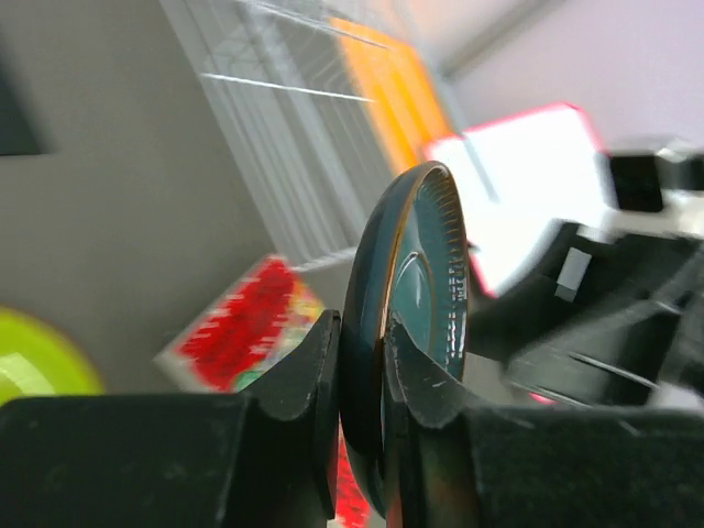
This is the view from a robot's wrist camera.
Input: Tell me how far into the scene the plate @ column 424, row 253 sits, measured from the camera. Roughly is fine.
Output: Around 213 millimeters.
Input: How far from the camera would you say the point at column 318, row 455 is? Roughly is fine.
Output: The point at column 318, row 455 sits about 70 millimeters away.
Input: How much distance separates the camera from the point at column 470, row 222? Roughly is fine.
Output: Looks like 643 millimeters.
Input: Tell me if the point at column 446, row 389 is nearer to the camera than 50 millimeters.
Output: No.
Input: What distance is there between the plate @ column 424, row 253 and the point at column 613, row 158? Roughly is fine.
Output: That's roughly 152 millimeters.
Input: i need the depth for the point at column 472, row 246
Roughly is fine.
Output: About 634 millimeters from the camera.
